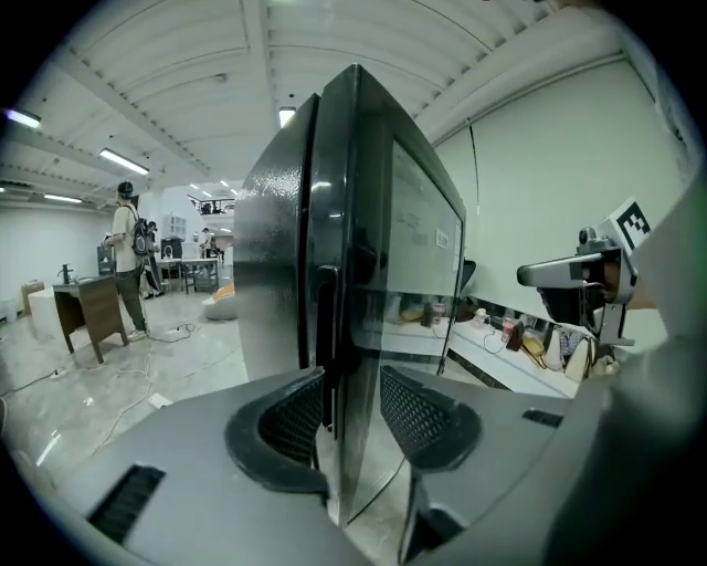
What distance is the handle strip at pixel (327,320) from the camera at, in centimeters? 9.8 cm.
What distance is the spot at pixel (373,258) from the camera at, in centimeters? 9.9 cm.
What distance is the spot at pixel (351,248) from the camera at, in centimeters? 8.9 cm.
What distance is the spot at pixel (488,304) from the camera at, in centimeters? 131.1 cm.
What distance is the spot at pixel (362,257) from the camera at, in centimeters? 9.5 cm.
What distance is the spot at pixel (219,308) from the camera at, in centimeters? 186.1 cm.
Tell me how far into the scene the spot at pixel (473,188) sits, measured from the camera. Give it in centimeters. 137.0 cm.
